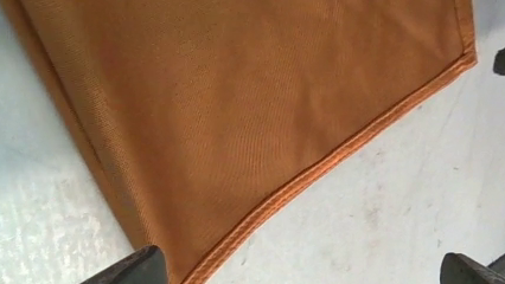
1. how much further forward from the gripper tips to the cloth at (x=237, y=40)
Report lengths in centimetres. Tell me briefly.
It's 9.7 cm.
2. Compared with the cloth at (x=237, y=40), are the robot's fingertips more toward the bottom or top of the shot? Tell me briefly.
The robot's fingertips are closer to the bottom edge than the cloth at (x=237, y=40).
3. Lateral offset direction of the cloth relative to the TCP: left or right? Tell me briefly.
My answer: left.
